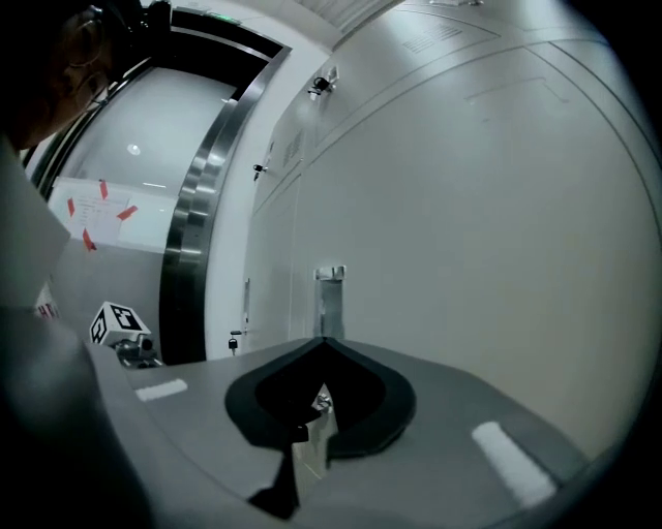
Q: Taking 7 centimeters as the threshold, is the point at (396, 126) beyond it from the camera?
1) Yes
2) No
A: 1
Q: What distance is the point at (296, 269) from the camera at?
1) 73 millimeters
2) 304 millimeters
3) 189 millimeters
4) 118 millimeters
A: 3
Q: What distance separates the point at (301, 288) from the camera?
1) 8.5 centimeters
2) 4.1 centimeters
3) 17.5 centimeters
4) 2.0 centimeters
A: 3
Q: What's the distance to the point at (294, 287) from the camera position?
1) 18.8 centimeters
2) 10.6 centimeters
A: 1
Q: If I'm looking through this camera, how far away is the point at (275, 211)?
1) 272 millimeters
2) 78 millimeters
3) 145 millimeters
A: 1
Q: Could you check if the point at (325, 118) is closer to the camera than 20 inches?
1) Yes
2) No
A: 1
